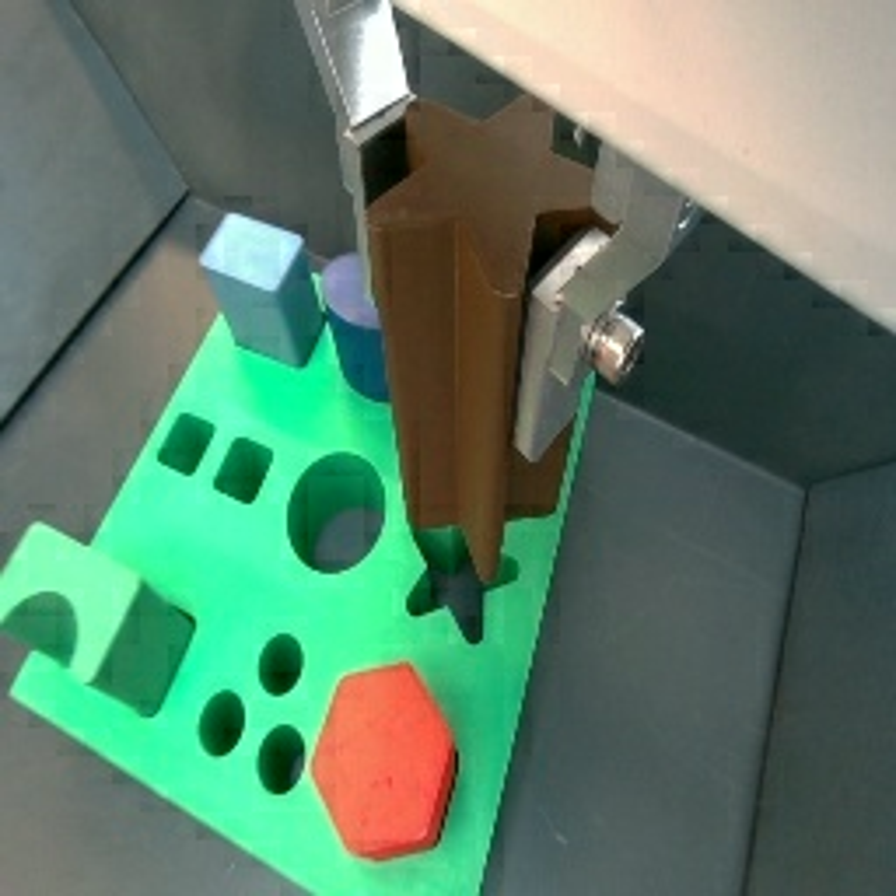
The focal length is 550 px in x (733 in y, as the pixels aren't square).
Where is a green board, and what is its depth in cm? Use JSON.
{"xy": [215, 516], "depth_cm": 29.1}
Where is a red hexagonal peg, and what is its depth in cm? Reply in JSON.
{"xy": [383, 764], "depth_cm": 19.0}
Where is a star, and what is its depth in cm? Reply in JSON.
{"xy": [481, 208], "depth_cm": 12.0}
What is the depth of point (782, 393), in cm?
30.1
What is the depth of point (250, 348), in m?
0.331
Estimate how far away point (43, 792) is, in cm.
28.8
